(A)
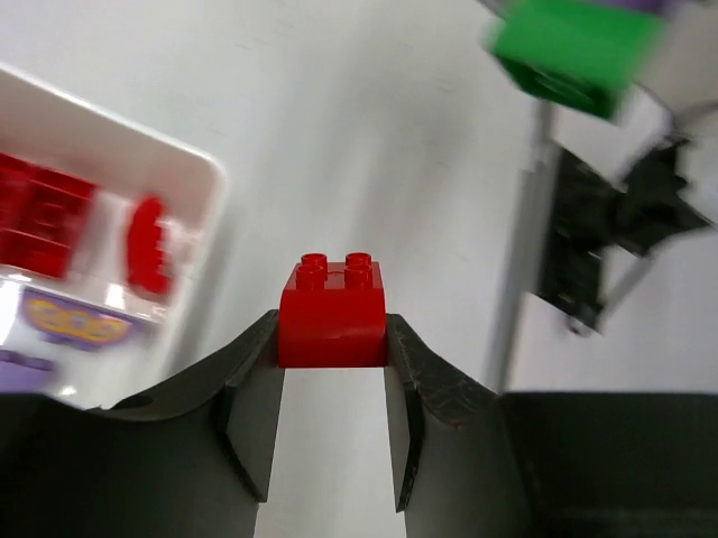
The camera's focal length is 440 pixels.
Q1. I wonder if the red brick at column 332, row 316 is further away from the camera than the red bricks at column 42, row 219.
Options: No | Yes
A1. No

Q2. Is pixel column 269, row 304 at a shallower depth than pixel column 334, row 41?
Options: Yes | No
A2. Yes

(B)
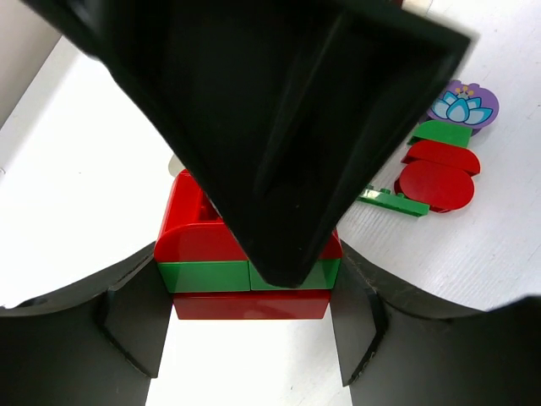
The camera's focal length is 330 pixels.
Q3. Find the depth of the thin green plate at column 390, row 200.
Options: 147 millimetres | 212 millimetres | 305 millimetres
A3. 305 millimetres

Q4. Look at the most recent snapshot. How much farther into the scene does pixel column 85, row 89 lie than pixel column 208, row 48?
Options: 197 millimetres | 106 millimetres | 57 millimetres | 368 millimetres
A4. 368 millimetres

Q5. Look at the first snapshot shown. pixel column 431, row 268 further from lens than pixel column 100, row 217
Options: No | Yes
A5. Yes

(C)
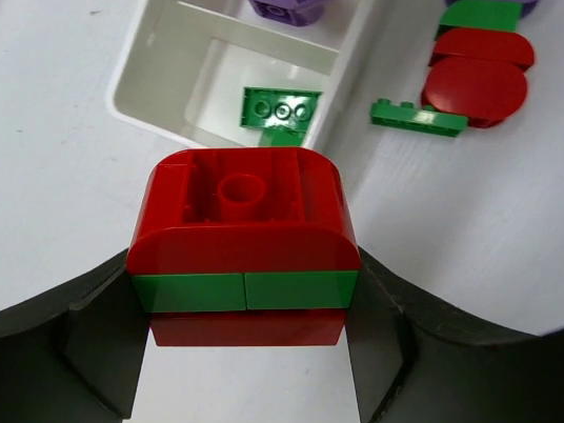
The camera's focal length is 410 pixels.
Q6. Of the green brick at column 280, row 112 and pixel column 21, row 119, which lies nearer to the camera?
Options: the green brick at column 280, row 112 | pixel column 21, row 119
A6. the green brick at column 280, row 112

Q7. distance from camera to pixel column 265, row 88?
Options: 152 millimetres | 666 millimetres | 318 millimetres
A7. 318 millimetres

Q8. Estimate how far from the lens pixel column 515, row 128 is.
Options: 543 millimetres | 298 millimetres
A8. 298 millimetres

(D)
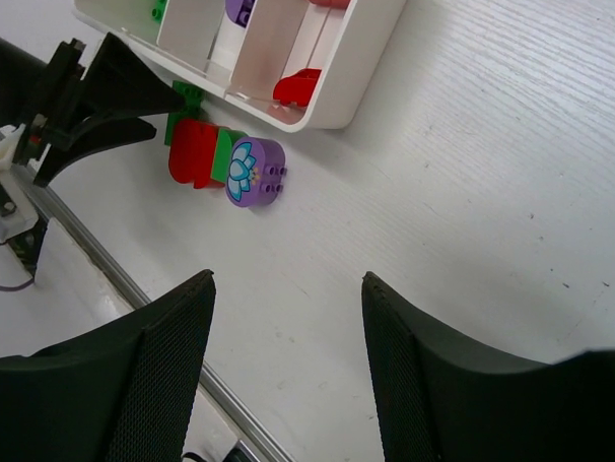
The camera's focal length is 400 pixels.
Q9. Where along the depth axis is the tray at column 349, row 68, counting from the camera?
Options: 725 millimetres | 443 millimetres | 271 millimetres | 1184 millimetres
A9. 271 millimetres

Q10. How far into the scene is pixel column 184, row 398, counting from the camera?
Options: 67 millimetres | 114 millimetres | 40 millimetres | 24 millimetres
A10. 114 millimetres

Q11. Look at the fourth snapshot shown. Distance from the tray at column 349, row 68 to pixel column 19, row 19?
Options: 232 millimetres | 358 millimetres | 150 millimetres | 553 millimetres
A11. 553 millimetres

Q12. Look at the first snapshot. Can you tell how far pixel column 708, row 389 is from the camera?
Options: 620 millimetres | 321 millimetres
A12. 620 millimetres

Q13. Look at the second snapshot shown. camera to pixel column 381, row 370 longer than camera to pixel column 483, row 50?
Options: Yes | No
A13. No

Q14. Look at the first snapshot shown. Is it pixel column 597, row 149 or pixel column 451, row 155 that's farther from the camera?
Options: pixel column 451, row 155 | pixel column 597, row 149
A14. pixel column 597, row 149

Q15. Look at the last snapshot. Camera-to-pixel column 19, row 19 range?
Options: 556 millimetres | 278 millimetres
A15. 556 millimetres

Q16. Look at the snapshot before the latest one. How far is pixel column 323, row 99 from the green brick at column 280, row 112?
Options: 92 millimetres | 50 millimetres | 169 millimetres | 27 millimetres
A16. 92 millimetres

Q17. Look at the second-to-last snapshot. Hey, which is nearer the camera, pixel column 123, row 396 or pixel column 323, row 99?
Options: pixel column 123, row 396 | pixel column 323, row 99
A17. pixel column 123, row 396

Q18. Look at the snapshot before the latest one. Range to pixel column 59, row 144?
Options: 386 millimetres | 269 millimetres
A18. 386 millimetres

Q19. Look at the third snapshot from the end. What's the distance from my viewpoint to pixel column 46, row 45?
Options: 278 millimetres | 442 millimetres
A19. 442 millimetres

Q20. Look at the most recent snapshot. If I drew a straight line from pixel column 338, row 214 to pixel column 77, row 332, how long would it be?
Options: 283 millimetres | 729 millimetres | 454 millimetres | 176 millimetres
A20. 454 millimetres

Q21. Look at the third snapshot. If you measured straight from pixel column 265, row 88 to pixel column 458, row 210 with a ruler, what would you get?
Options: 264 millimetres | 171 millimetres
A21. 171 millimetres

